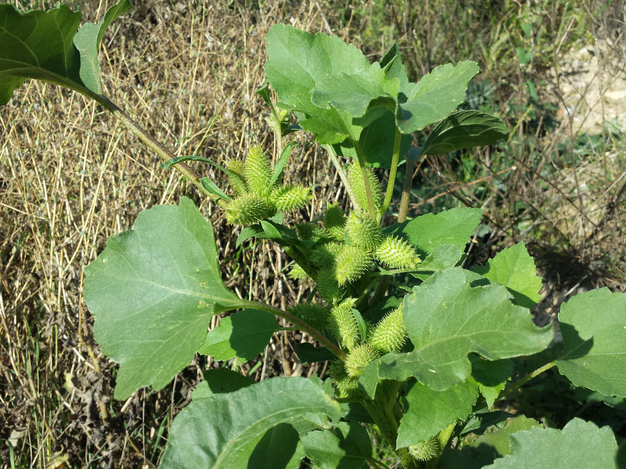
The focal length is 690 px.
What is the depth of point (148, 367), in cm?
29.4
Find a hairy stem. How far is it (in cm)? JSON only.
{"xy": [153, 144], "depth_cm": 36.4}
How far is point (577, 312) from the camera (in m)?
0.383
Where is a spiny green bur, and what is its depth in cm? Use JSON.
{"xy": [257, 171], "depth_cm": 36.7}
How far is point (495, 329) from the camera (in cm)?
30.3
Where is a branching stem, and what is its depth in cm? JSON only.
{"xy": [391, 176], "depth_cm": 35.4}
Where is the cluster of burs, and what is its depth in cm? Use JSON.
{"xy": [332, 261], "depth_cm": 35.7}
